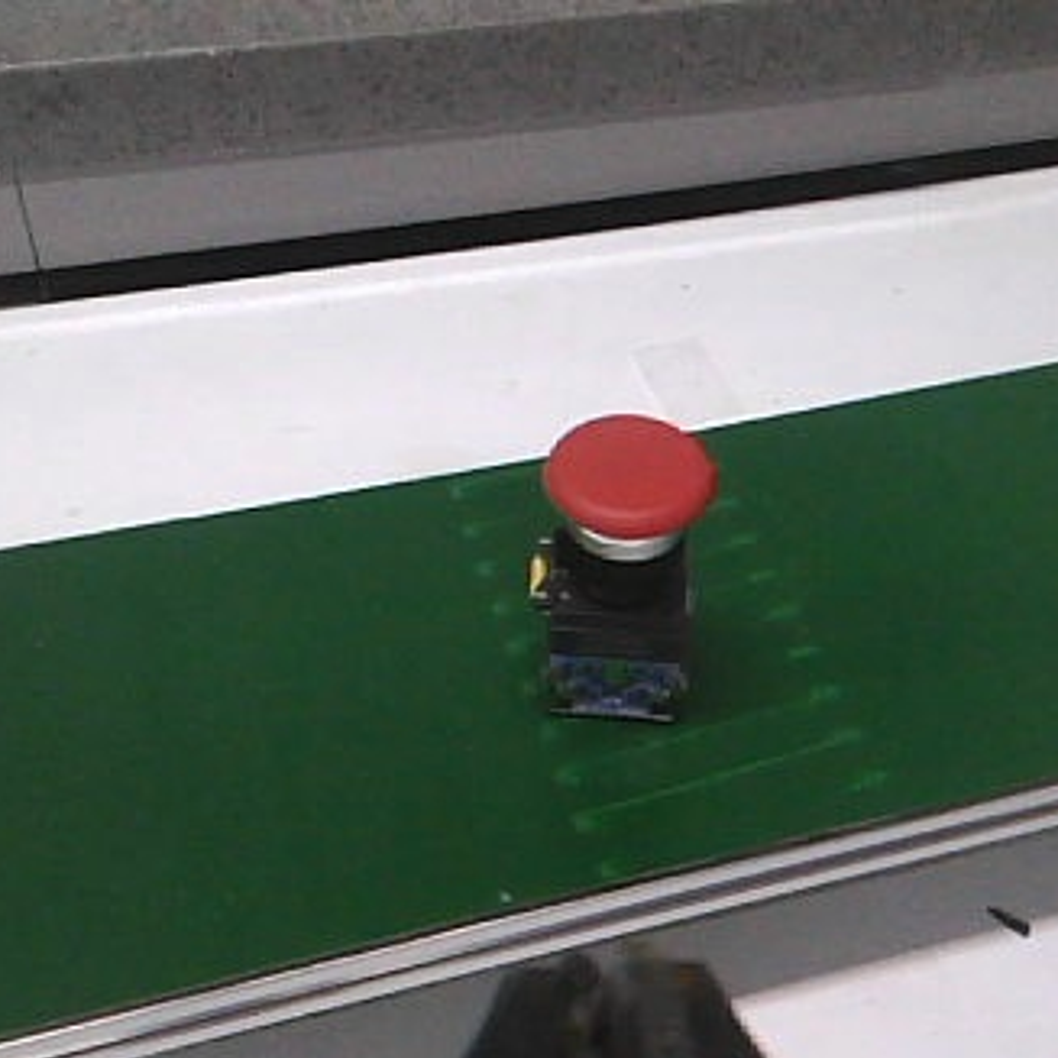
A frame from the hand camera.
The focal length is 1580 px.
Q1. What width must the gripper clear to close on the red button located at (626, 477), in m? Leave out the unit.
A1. 0.039

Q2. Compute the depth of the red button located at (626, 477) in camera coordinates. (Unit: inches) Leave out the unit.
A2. 13.9

